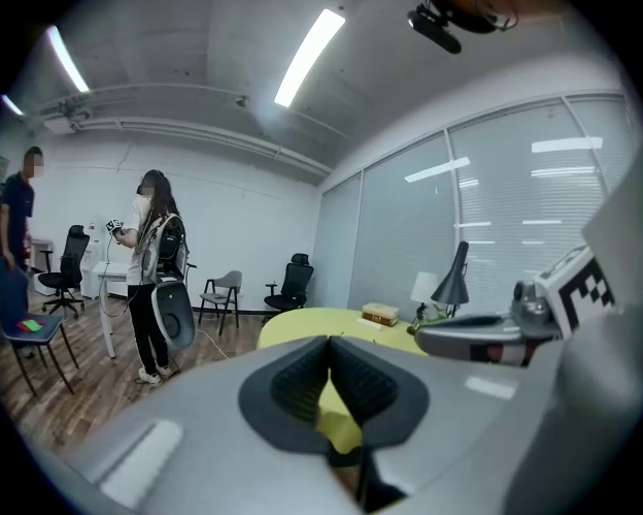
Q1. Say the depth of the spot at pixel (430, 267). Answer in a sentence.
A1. The photo places the spot at pixel (430, 267) at a depth of 40.9 inches.

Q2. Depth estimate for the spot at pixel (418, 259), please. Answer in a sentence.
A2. The spot at pixel (418, 259) sits 44.6 inches from the camera.

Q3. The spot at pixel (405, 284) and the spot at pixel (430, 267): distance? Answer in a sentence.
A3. The distance separating the spot at pixel (405, 284) and the spot at pixel (430, 267) is roughly 10.0 inches.

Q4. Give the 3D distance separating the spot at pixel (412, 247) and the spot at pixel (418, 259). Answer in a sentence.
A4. The Euclidean distance from the spot at pixel (412, 247) to the spot at pixel (418, 259) measures 4.8 inches.

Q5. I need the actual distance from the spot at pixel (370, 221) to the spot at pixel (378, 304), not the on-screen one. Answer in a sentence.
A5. Going straight from the spot at pixel (370, 221) to the spot at pixel (378, 304) covers 38.4 inches.

